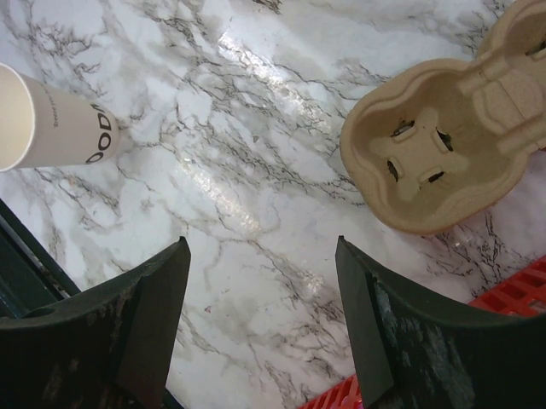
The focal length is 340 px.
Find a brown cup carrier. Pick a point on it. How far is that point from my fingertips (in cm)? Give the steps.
Where the fingertips would meet: at (261, 250), depth ≈ 14.9 cm
Brown cup carrier: at (438, 142), depth ≈ 25.6 cm
Forward = object depth − fingertip depth = 25.6 − 14.9 = 10.7 cm
Right of the fingertips ≈ 13.2 cm
Down from the fingertips ≈ -6.9 cm
Distance = √(forward² + right² + down²) = √(10.7² + 13.2² + (-6.9)²) = 18.3 cm
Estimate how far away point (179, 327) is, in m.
0.364
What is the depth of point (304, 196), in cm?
31.8
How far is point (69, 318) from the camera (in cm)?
6.9
